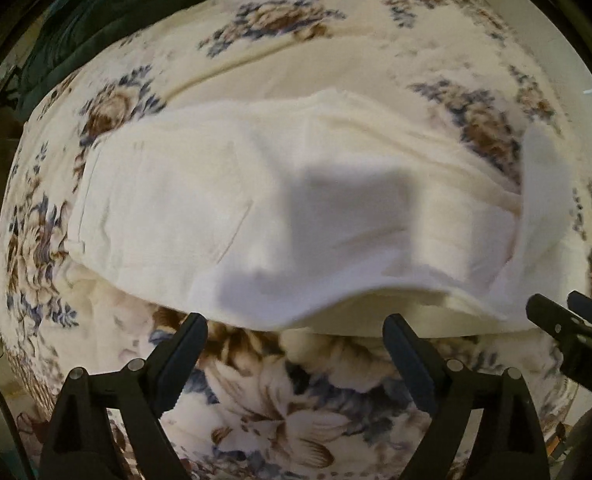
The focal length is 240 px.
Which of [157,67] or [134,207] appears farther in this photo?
[157,67]

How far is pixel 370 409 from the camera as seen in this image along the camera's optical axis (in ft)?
0.61

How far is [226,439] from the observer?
0.18 metres

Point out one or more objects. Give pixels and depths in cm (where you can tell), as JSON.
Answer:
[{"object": "dark green cloth", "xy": [77, 35]}, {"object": "floral blanket", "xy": [284, 403], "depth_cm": 18.7}]

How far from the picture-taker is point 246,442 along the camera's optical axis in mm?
180

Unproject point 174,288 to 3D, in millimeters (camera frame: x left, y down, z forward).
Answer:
(104, 41, 182)

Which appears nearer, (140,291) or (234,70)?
(140,291)

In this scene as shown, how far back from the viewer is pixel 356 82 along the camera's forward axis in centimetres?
24.1

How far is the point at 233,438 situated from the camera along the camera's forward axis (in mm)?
182

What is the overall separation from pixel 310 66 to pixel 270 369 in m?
0.35

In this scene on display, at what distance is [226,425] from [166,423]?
0.08 metres

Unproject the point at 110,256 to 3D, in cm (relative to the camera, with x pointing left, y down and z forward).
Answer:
(17.7, 1.5, 17.7)

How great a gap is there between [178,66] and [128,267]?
299 millimetres

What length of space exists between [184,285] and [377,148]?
0.22m

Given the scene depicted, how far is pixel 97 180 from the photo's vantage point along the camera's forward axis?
0.620 feet

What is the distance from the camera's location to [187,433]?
18.3cm

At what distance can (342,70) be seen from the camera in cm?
24.4
